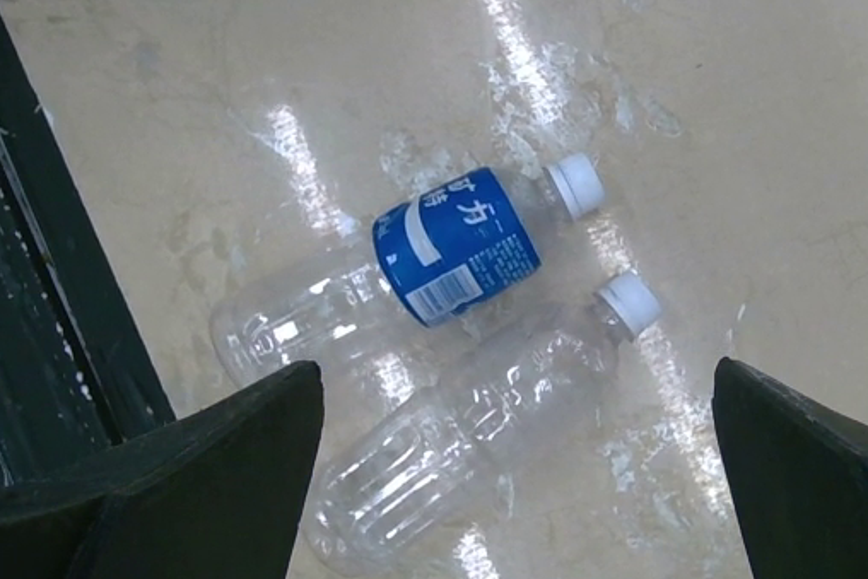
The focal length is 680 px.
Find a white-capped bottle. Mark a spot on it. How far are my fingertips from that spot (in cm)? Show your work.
Where the fingertips would meet: pixel (516, 374), depth ≈ 14.9 cm
White-capped bottle: pixel (511, 398), depth ≈ 34.5 cm
Forward = object depth − fingertip depth = 34.5 − 14.9 = 19.6 cm
Right of the fingertips ≈ -0.4 cm
Down from the fingertips ≈ 3.6 cm
Straight-line distance = √(forward² + right² + down²) = √(19.6² + (-0.4)² + 3.6²) = 19.9 cm
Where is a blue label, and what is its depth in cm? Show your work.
Location: (453, 248)
Edge pixels: (388, 279), (516, 215)
Span in the image = √((516 − 388)² + (279 − 215)²) = 143 px
Real span ≈ 6.9 cm
Distance = focal length × real span ÷ span in the image = 680 × 6.9 ÷ 143 = 32.8 cm
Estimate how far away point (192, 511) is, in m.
0.093
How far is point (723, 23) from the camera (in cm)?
37.8
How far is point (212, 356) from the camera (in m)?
0.393
